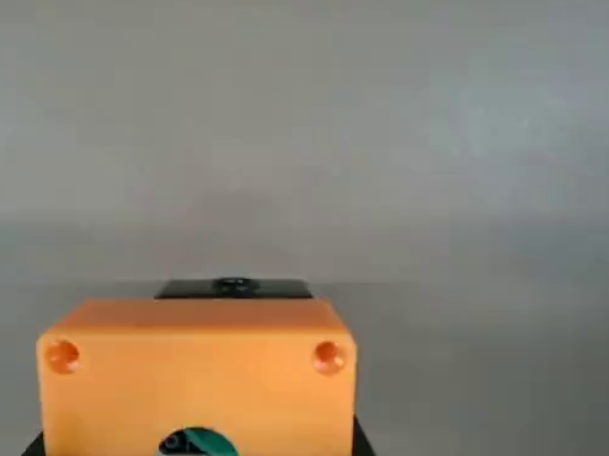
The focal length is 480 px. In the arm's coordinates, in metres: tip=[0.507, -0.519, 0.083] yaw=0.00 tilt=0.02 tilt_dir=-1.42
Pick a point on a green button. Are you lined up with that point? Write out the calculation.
Green button: at (198, 444)
Going straight down, the gripper lands at: (209, 425)
Error right in the image ~ -0.003 m
Error up in the image ~ -0.004 m
Image right, in the arm's axes = (cos(yaw), sin(yaw)) = (cos(0.00), sin(0.00)) = (1.000, 0.000)
Image up, in the arm's axes = (-sin(yaw), cos(yaw)) = (0.000, 1.000)
Move = error right * image right + error up * image up = -0.003 * (1.000, 0.000) + (-0.004) * (0.000, 1.000) = (-0.003, -0.004) m
New position = tip + move = (0.507, -0.519) + (-0.003, -0.004) = (0.504, -0.523) m
Length of the move = sqrt((-0.003)**2 + (-0.004)**2) = 0.005 m
Lined up (within 0.02 m)? 0.005 < 0.02, so yes
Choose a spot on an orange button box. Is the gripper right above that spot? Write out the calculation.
Orange button box: at (197, 393)
Going straight down, the gripper lands at: (209, 425)
Error right in the image ~ 0.000 m
Error up in the image ~ 0.027 m
Image right, in the arm's axes = (cos(yaw), sin(yaw)) = (cos(0.00), sin(0.00)) = (1.000, 0.000)
Image up, in the arm's axes = (-sin(yaw), cos(yaw)) = (0.000, 1.000)
Move = error right * image right + error up * image up = 0.000 * (1.000, 0.000) + 0.027 * (0.000, 1.000) = (0.000, 0.027) m
New position = tip + move = (0.507, -0.519) + (0.000, 0.027) = (0.507, -0.492) m
Length of the move = sqrt(0.000**2 + 0.027**2) = 0.027 m
Lined up (within 0.02 m)? 0.027 >= 0.02, so no
